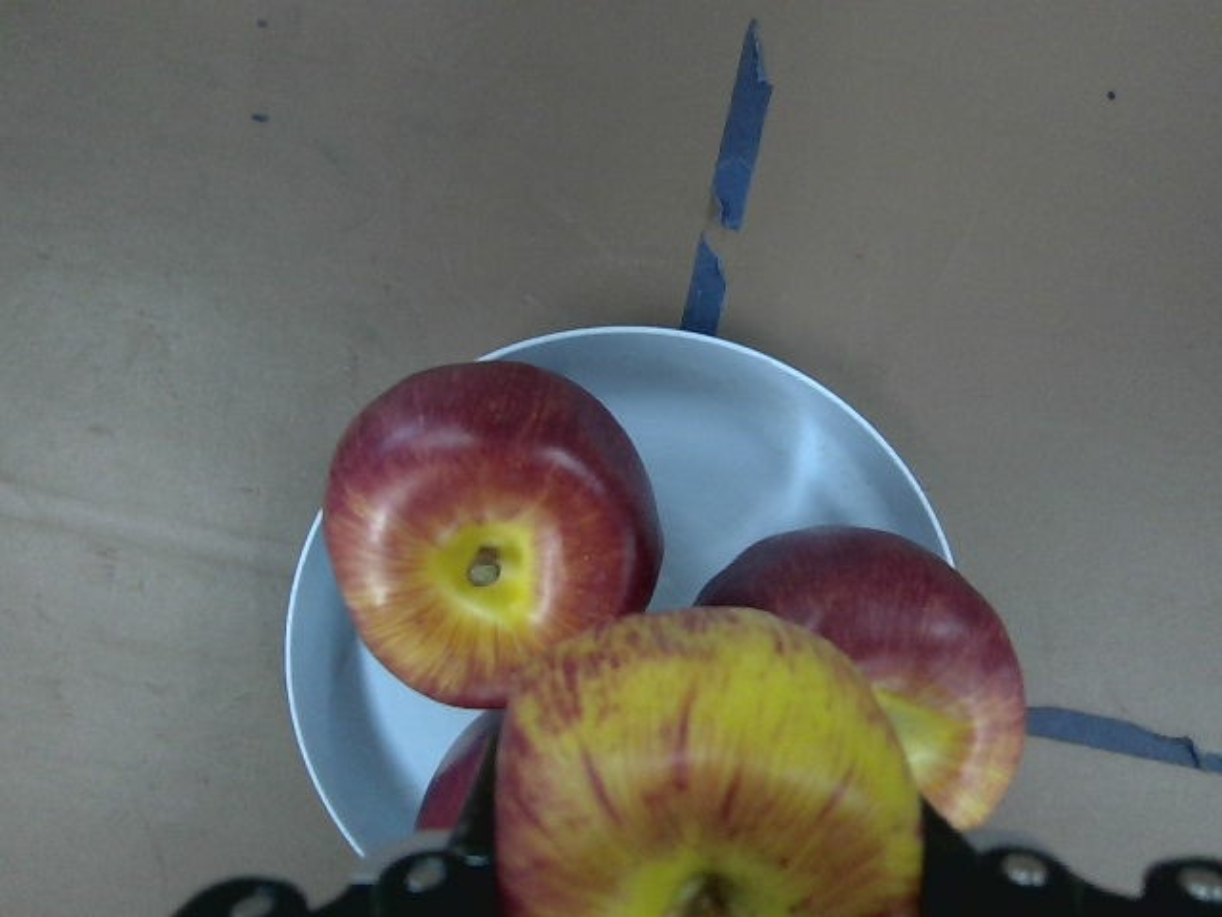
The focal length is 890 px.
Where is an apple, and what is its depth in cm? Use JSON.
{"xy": [489, 511], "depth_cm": 17.9}
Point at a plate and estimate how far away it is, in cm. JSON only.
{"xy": [753, 453], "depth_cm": 24.4}
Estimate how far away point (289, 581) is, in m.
0.255
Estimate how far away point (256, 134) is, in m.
0.238
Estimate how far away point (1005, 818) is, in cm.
26.6
